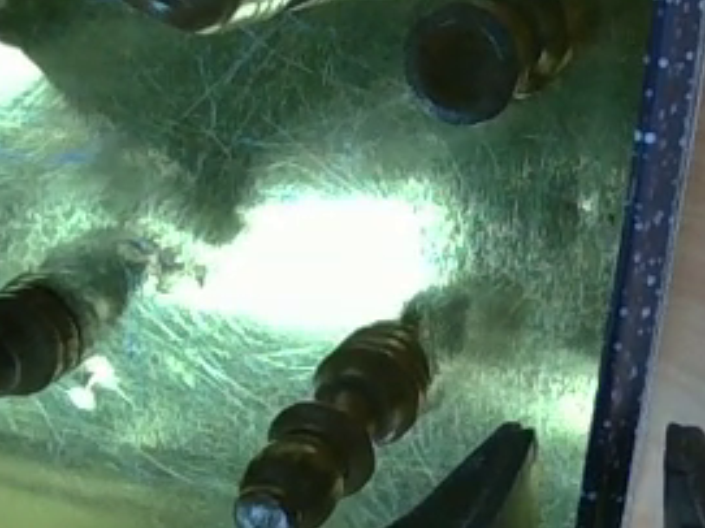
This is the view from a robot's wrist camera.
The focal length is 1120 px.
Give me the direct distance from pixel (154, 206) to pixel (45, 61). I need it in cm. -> 2.6 centimeters.
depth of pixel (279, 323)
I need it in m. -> 0.186 meters.
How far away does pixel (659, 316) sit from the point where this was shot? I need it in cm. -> 15.8 centimeters.
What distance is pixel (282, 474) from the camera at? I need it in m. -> 0.152 meters.
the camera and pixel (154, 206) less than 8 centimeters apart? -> No.
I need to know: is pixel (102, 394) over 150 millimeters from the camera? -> Yes.
